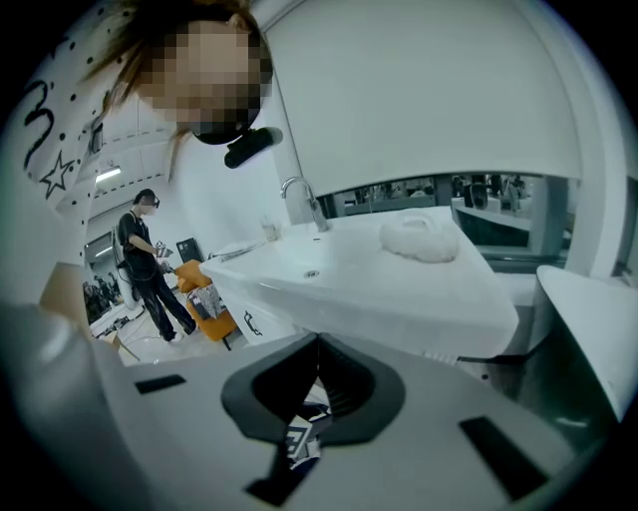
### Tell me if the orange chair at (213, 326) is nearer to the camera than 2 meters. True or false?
true

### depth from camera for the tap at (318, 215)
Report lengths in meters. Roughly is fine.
approx. 0.55 meters

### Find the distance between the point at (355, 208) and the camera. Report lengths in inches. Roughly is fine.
approx. 42 inches

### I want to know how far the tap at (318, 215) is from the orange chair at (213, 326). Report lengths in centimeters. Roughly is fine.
approx. 99 centimeters

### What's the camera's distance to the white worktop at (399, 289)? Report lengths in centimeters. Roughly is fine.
approx. 19 centimeters

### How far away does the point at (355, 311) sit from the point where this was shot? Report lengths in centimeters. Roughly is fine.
approx. 15 centimeters

